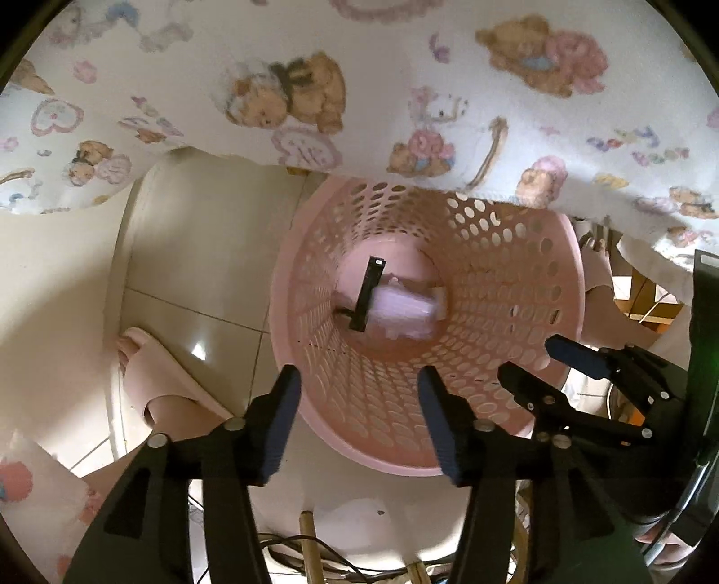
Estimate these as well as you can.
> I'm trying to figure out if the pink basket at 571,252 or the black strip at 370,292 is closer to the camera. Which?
the pink basket
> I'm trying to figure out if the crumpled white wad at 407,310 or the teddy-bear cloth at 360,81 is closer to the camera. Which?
the teddy-bear cloth
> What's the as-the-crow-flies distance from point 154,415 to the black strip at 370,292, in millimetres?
330 millimetres
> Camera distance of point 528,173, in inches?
3.5 inches
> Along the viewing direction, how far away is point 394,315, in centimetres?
36.1 centimetres
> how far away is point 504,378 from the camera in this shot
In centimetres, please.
14.3 centimetres
